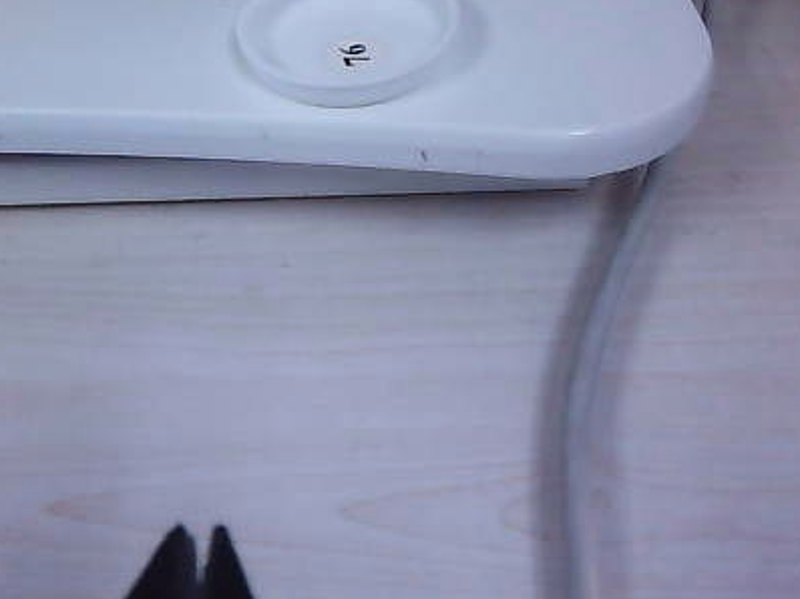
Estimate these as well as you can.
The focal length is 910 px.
To be in line with the shallow white dish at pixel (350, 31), the fingertips should slide two centimetres right.
The forward distance from the fingertips along the tool axis to the shallow white dish is twenty-one centimetres.
